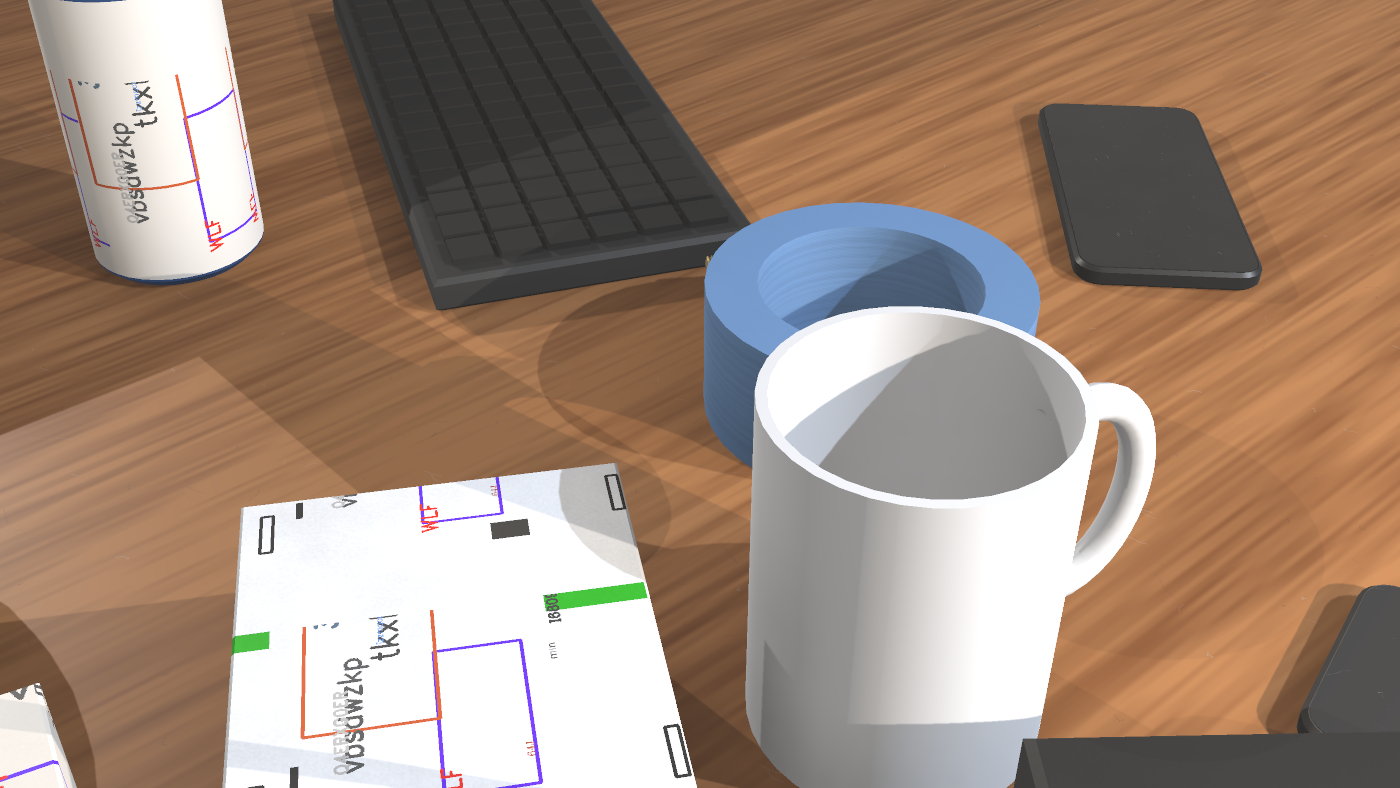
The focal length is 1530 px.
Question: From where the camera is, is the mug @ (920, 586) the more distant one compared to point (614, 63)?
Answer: Nope.

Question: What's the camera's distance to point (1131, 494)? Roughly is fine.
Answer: 16 in.

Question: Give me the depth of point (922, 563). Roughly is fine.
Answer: 13 in.

